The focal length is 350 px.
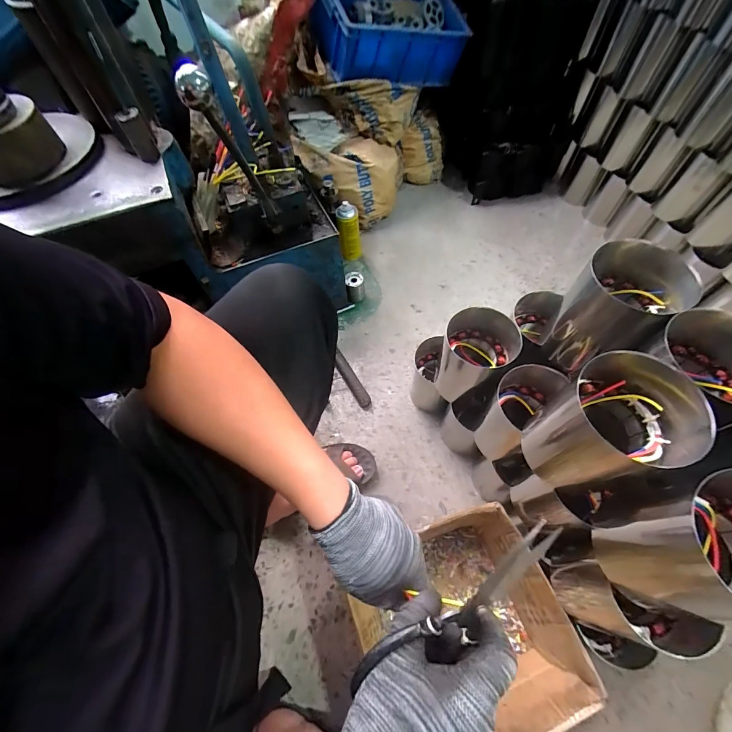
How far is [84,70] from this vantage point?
0.534 m

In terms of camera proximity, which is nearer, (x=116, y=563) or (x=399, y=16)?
(x=116, y=563)

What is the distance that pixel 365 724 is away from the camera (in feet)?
0.756

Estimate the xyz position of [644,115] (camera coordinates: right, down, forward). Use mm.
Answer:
(737, -662, 916)

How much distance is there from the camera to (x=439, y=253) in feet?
3.578

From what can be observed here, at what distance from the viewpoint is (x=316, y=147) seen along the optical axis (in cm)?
106.4

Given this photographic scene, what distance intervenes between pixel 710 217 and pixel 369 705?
1.187m

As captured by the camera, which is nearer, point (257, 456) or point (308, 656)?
point (257, 456)

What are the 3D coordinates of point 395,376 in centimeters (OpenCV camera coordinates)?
(7.7, 2.8, 89.7)

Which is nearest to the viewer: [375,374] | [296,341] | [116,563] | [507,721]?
[116,563]

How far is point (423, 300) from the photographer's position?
100.6 centimetres

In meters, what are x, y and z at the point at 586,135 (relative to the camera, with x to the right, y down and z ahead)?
(0.685, -0.714, 1.076)

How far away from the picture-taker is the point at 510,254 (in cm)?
109.1

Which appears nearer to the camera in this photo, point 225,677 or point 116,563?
point 116,563

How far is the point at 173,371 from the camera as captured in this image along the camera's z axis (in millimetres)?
308

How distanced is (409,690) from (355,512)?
128mm

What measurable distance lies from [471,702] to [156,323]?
36.3cm

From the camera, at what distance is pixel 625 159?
1.007 m

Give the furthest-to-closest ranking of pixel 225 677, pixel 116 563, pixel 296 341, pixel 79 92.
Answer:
pixel 79 92
pixel 296 341
pixel 225 677
pixel 116 563

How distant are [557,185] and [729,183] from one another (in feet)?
1.751

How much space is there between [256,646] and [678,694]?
0.743m

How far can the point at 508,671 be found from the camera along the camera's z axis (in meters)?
0.241

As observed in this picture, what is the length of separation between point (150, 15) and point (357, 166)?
56.2 cm
